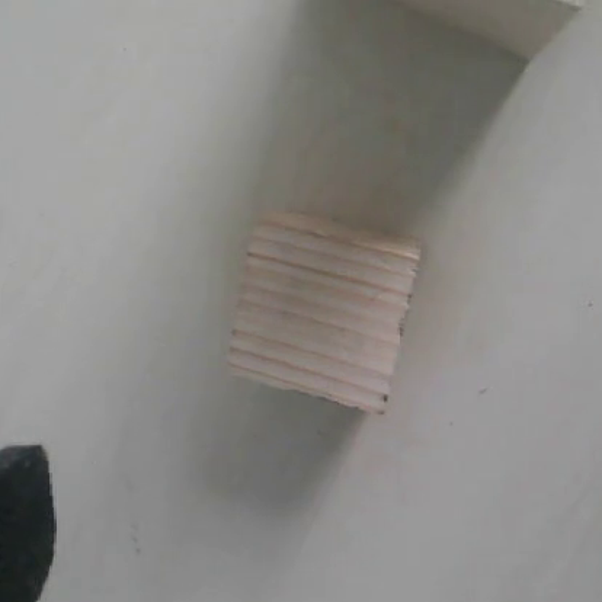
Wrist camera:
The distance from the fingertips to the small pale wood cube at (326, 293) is 95 millimetres.
